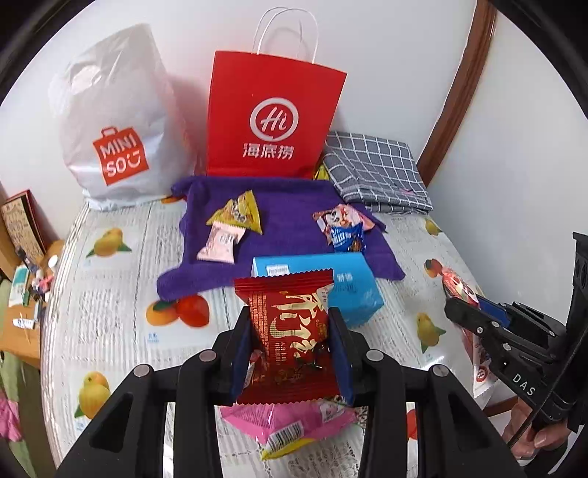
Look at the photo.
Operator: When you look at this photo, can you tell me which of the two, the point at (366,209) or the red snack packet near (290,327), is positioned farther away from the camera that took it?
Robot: The point at (366,209) is more distant.
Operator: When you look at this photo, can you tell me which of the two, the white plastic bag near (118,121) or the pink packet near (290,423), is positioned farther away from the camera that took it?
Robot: The white plastic bag is more distant.
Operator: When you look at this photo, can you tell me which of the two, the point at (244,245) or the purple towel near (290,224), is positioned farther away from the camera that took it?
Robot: The purple towel near (290,224) is more distant.
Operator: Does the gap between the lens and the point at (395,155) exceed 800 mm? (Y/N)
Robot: N
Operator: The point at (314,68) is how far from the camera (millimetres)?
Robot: The depth is 275 mm.
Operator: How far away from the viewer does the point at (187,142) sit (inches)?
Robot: Its depth is about 13.4 in.
